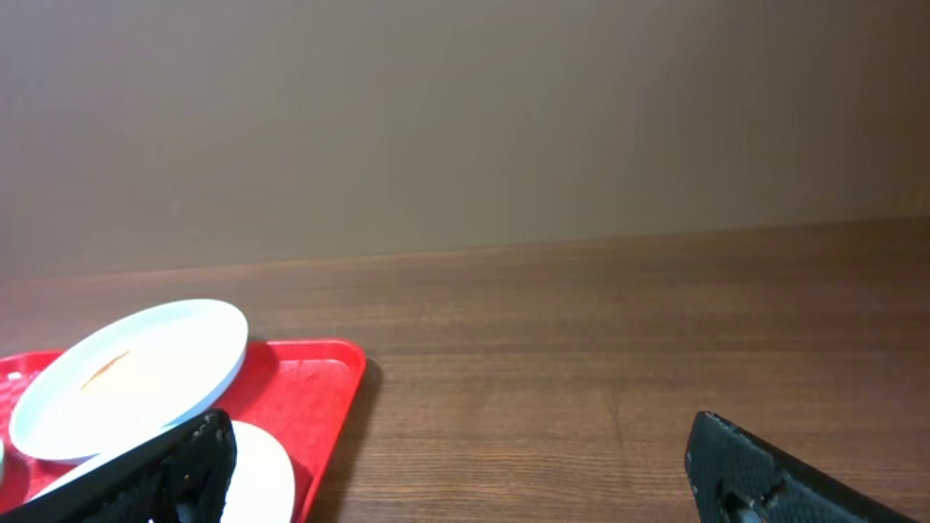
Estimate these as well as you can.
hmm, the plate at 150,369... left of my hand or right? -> left
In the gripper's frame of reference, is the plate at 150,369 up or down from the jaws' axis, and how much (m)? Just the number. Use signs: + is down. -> 0.201
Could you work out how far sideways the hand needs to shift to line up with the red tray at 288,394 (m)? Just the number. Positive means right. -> -0.145
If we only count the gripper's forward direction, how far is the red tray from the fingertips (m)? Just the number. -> 0.236
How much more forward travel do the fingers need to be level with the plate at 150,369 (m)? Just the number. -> 0.278
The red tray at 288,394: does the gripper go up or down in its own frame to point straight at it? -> down
